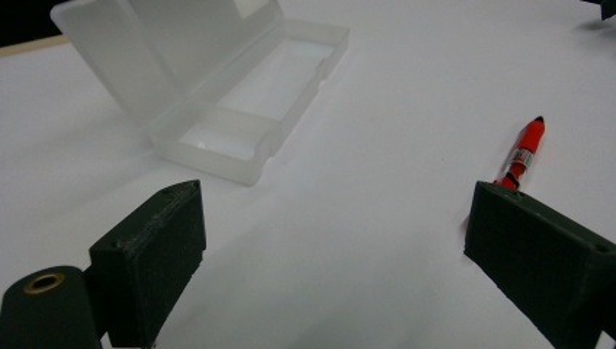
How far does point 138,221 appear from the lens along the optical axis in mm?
69

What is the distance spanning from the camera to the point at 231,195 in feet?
0.611

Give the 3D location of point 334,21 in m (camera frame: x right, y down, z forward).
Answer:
(0.033, -0.189, 0.387)

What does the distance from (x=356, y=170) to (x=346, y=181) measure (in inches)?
0.45

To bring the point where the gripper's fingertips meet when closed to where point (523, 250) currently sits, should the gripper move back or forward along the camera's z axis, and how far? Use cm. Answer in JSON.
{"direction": "back", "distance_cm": 3.6}

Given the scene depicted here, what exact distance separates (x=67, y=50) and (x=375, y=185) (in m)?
0.341

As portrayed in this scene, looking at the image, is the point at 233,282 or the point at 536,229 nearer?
the point at 536,229

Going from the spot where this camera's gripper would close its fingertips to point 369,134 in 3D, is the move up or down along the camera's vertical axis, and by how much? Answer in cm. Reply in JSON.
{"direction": "up", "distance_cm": 3.7}

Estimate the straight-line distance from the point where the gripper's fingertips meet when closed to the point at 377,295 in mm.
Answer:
62

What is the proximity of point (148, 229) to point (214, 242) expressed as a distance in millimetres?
101

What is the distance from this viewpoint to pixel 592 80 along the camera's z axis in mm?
293

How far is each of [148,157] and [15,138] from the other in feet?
0.335

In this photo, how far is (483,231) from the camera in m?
0.091

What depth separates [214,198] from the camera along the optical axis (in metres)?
0.184

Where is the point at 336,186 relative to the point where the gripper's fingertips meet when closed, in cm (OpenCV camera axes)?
(0.8, 0.0, 7.9)

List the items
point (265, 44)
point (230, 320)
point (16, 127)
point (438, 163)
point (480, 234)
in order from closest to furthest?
1. point (480, 234)
2. point (230, 320)
3. point (438, 163)
4. point (16, 127)
5. point (265, 44)

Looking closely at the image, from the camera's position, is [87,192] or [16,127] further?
[16,127]

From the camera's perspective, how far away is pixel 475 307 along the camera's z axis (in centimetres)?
14.2

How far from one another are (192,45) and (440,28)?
0.298 metres

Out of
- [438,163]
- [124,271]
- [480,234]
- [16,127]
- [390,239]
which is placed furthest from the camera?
[16,127]

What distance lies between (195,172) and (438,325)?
0.157 meters

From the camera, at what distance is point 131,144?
0.714ft

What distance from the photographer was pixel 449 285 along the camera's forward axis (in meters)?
0.149

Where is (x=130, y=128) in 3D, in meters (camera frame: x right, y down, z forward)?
(-0.130, -0.034, 0.229)

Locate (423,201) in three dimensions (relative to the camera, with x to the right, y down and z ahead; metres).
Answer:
(0.068, 0.016, 0.185)

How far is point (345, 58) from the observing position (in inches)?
12.29

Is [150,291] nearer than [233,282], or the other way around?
[150,291]
